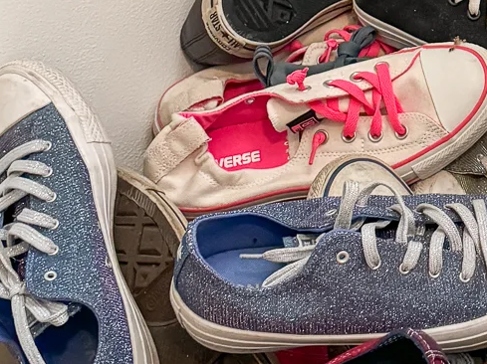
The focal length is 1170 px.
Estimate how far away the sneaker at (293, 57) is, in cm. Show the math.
Edge pixels: (156, 107), (375, 32)
Actual size across the line of sight ≈ 26.1 cm
Size in the image = √((375 - 156)² + (107 - 32)²) = 231 px
Depth = focal length × actual size / size in the image = 1170 × 26.1 / 231 = 132.2 cm
